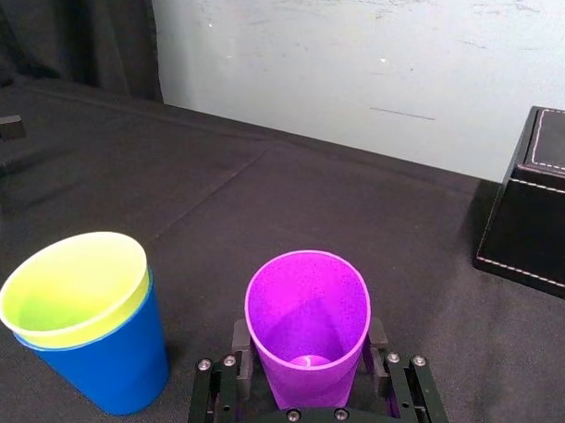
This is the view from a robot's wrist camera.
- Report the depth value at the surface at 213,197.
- Maybe 386 millimeters.
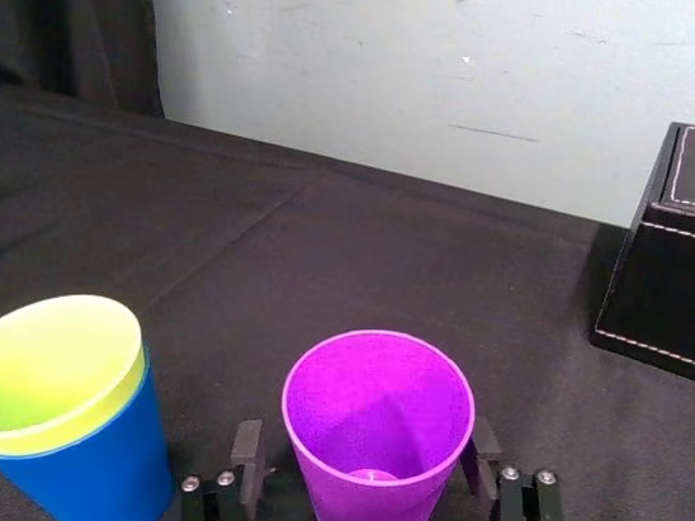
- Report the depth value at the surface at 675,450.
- Maybe 241 millimeters.
